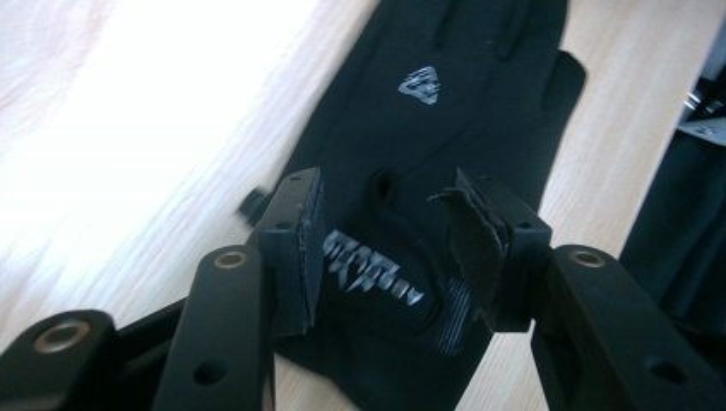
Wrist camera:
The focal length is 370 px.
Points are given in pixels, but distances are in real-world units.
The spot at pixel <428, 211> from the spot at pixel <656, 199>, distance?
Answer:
~14.7 centimeters
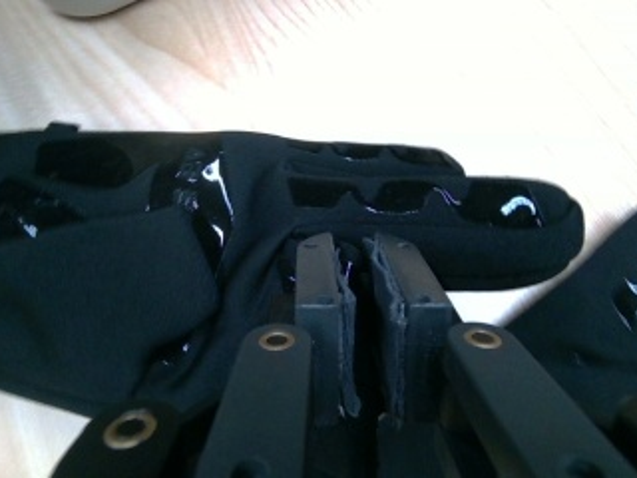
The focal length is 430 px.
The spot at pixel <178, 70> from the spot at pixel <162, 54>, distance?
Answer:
~1.1 centimeters
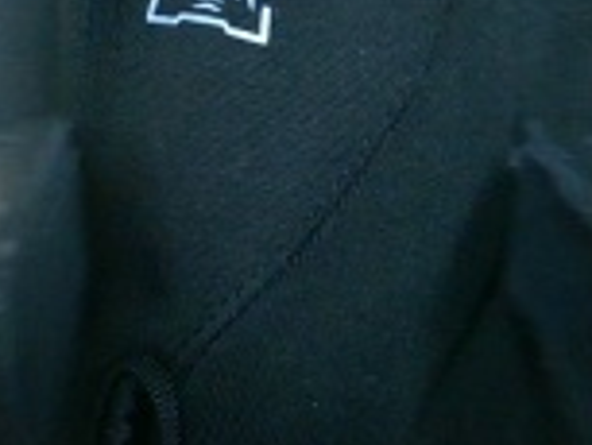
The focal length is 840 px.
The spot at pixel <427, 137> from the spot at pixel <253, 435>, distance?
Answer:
~3.9 centimeters
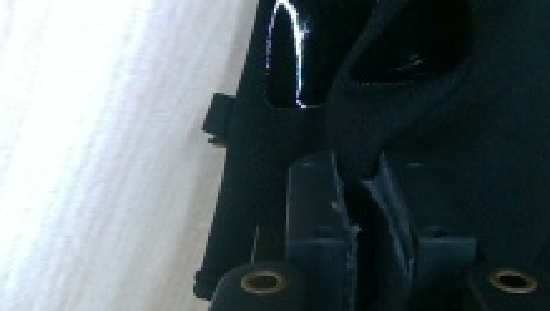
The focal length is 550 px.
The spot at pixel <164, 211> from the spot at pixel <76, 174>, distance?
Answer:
~2.7 centimeters
